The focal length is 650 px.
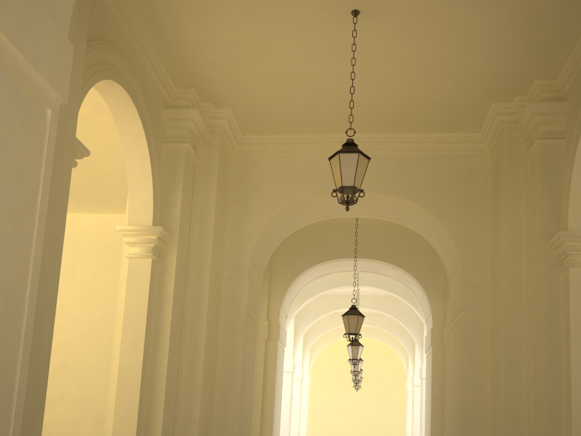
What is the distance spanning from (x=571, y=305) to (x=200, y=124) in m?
5.98

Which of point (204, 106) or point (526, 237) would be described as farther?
point (204, 106)

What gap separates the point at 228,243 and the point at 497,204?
4503mm

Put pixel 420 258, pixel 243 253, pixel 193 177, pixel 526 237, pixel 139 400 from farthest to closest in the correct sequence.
pixel 420 258, pixel 243 253, pixel 193 177, pixel 526 237, pixel 139 400

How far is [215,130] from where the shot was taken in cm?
1107

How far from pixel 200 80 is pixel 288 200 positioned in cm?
264

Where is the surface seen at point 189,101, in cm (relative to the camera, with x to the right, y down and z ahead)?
(-158, -178, 1041)

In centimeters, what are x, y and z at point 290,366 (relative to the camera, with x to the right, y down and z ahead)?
(2, 555, 2396)

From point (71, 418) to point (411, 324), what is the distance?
524 inches

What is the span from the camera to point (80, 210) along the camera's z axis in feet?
54.8

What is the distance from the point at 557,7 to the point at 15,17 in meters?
6.59

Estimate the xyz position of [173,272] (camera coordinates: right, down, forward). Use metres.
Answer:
(-1.74, 0.80, 9.55)

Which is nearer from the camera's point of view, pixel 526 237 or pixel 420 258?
pixel 526 237

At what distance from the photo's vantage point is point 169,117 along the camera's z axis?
10191 millimetres

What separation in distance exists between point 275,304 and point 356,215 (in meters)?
3.92

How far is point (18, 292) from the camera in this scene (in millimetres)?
3773

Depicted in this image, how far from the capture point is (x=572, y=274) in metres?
8.59

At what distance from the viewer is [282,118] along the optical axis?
1118cm

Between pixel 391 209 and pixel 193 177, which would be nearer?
pixel 193 177

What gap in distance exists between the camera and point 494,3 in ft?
27.0

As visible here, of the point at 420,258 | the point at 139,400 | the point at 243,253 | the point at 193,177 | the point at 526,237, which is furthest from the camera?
the point at 420,258

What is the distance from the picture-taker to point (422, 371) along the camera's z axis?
23.4m

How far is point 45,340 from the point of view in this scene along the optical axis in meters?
5.58
